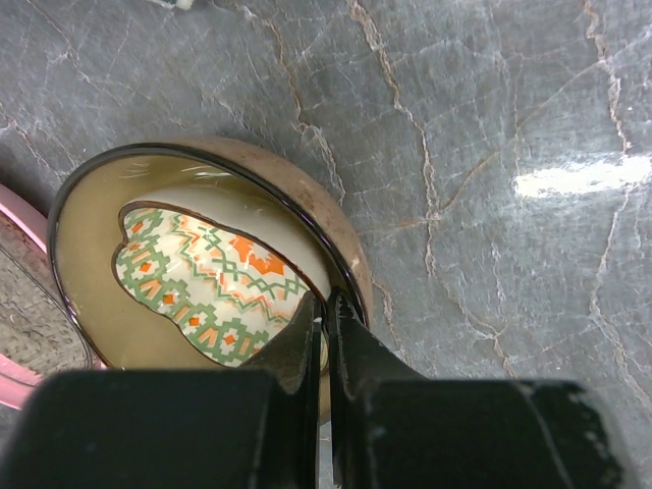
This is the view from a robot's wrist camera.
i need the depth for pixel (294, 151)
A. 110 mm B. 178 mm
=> B.
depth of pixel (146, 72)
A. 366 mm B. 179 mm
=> B.
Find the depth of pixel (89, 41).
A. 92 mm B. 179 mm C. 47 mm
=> B.
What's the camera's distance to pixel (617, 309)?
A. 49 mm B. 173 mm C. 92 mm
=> B.
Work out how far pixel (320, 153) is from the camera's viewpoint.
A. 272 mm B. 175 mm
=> B.
